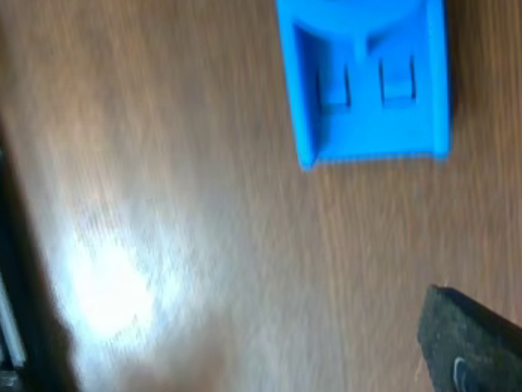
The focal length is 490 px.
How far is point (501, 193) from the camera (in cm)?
18.3
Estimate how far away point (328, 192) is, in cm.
20.0
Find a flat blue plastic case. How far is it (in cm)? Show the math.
Pixel: (359, 6)
Endpoints: (279, 17), (444, 4)
Size in pixels = sqrt((444 - 279)^2 + (17 - 4)^2) = 166 px
Physical size: about 5.2 cm
Distance = focal length * physical size / size in pixels = 490 * 5.2 / 166 = 15.3 cm
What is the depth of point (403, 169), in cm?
19.1
